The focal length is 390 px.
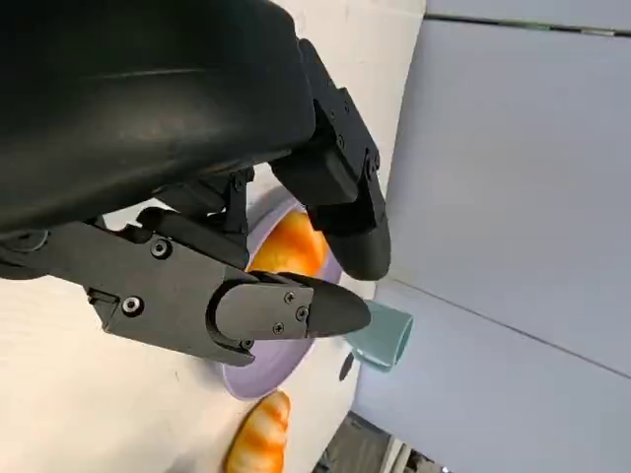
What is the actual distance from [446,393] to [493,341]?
0.155 meters

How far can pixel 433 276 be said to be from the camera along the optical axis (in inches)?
24.21

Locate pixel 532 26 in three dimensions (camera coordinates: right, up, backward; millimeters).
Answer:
(235, 236, -425)

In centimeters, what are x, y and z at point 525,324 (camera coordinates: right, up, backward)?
(29.7, -12.6, -55.8)

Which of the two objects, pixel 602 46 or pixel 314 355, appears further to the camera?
pixel 314 355

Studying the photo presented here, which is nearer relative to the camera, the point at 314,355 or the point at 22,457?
the point at 22,457

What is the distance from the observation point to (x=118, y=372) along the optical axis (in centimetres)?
22.7

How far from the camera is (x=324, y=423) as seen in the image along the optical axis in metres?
0.677

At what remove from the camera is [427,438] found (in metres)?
0.756

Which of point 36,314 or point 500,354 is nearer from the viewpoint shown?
point 36,314

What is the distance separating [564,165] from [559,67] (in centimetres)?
11.0

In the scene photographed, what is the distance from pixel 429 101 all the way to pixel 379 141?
0.092m

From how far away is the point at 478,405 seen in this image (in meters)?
0.658

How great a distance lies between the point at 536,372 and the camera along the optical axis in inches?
22.68

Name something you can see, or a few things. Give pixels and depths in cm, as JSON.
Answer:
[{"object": "bread", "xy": [294, 246], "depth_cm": 29.5}, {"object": "plate", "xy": [257, 372], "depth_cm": 36.9}]

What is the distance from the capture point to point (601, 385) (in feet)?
1.734

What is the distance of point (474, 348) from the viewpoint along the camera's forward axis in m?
0.621

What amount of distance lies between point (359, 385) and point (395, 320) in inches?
13.57
